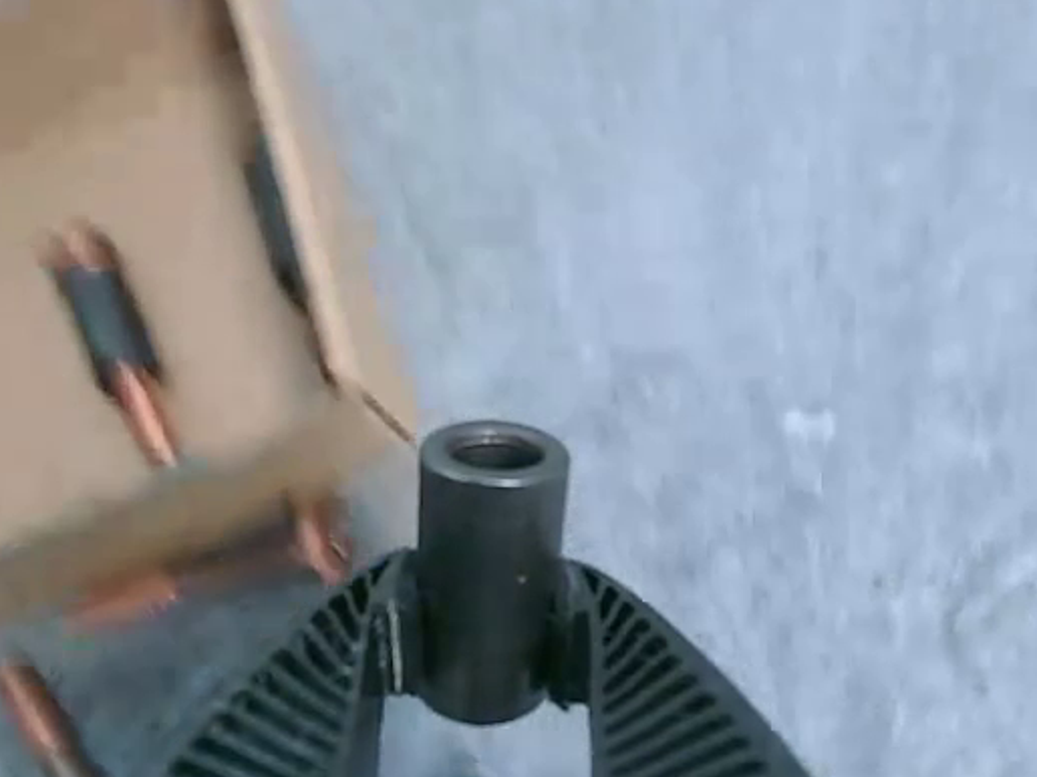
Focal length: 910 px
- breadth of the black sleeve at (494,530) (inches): 0.7
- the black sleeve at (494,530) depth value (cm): 11.1
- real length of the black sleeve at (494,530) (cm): 4.0
